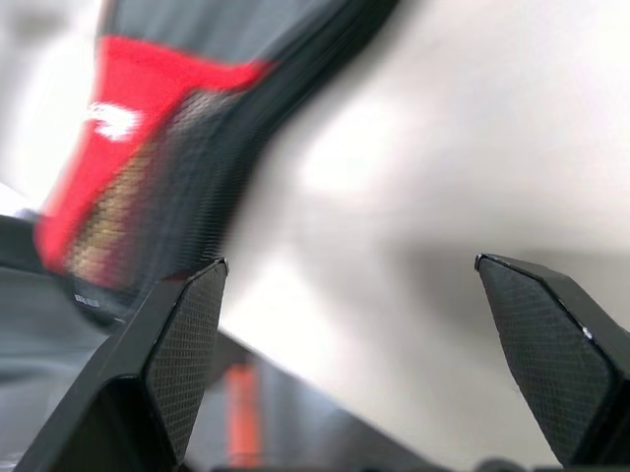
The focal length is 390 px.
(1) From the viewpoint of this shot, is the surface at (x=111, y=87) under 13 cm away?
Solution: No.
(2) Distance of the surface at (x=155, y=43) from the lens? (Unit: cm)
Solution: 18.7 cm.
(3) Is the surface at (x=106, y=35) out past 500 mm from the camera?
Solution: No.
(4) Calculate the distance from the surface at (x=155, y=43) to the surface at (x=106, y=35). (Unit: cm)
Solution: 4.6 cm.
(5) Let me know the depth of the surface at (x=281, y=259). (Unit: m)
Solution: 0.160 m.
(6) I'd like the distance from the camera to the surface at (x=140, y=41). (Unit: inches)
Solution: 7.5 in.
